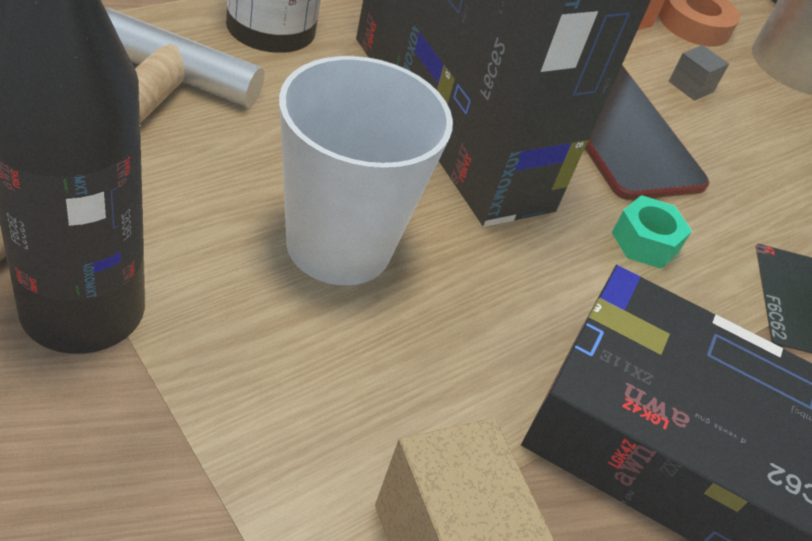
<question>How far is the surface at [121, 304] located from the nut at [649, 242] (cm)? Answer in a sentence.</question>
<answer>The distance from the surface at [121, 304] to the nut at [649, 242] is 30.6 centimetres.</answer>
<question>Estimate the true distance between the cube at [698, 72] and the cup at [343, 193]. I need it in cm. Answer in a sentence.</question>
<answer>A string stretched from the cube at [698, 72] to the cup at [343, 193] would measure 37.2 centimetres.</answer>
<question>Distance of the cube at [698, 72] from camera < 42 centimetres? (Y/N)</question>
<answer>N.</answer>
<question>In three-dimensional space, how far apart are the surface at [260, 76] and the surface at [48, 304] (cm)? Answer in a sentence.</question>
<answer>The vector from the surface at [260, 76] to the surface at [48, 304] has a length of 23.1 centimetres.</answer>
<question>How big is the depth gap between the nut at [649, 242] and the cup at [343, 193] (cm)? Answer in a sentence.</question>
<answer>Taking the cup at [343, 193] as the reference, the nut at [649, 242] is farther away by 11.1 centimetres.</answer>
